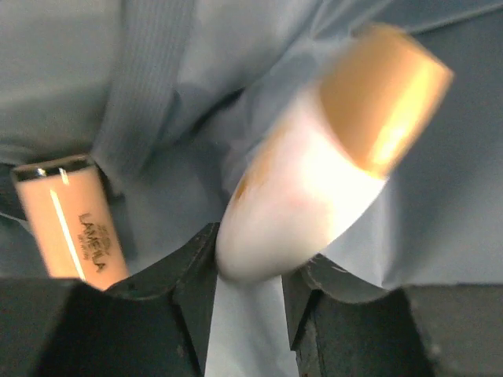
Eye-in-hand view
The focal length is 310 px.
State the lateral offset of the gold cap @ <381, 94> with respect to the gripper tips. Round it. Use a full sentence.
The TCP must translate sideways to align with the gold cap @ <381, 94>, by 3 centimetres right.
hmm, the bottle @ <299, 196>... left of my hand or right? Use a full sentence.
In this image, the bottle @ <299, 196> sits on the gripper's right.
